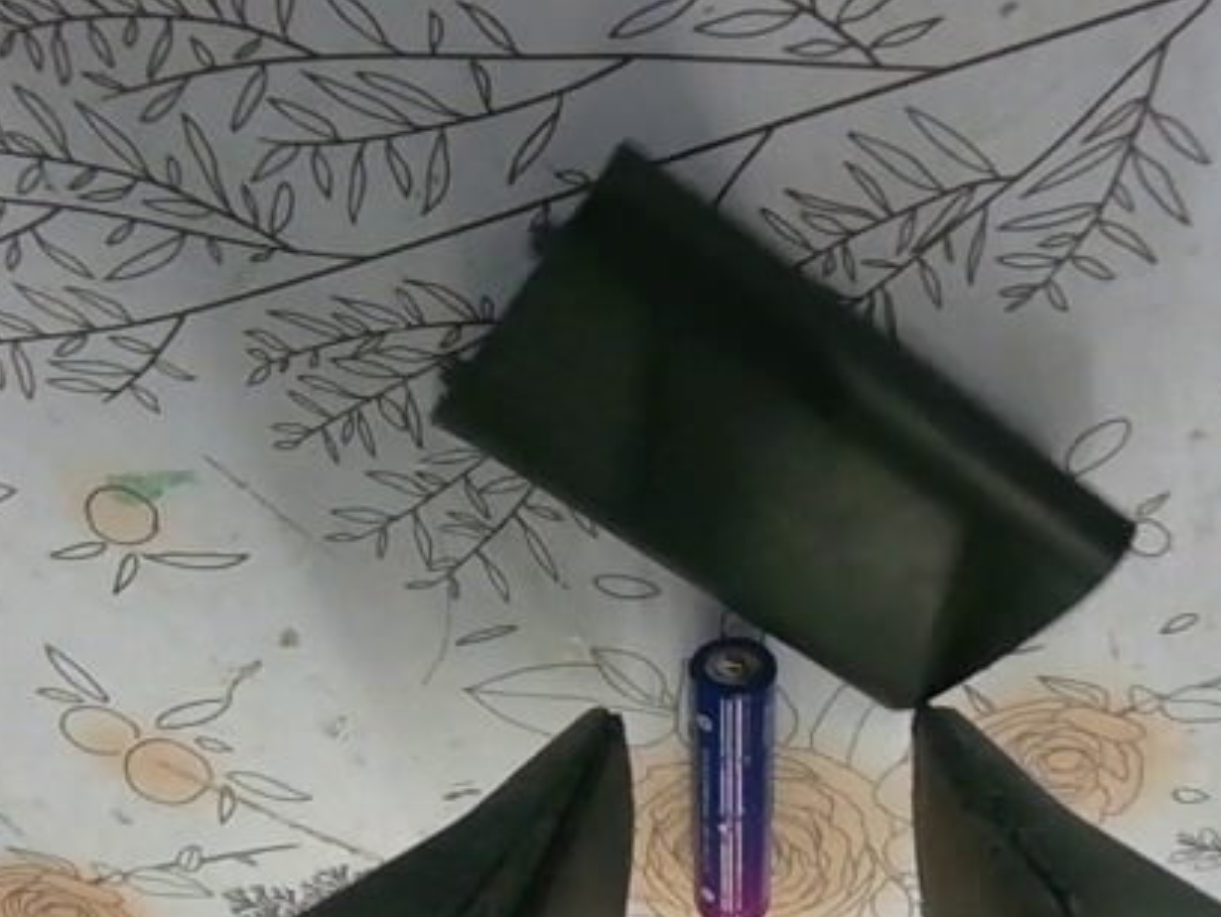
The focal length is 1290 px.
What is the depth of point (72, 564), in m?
0.149
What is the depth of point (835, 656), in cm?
14.2
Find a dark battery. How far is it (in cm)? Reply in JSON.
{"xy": [734, 662], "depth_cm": 15.3}
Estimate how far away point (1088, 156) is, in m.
0.118
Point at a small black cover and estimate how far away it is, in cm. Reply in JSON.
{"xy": [683, 388], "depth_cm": 12.5}
